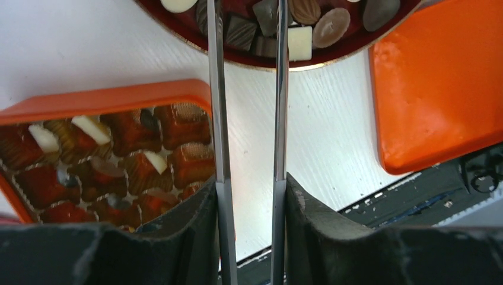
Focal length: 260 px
Query: Does the chocolate at 241,27 fit in 0.5 inches of space side to side?
Result: Nope
Query: Estimate the distance from the camera to the chocolate at 241,27. Measure in inches. A rough figure will do.
Result: 8
Query: what is distance of the plate at 359,38 to the camera
Measure in inches. A rough figure will do.
Result: 9
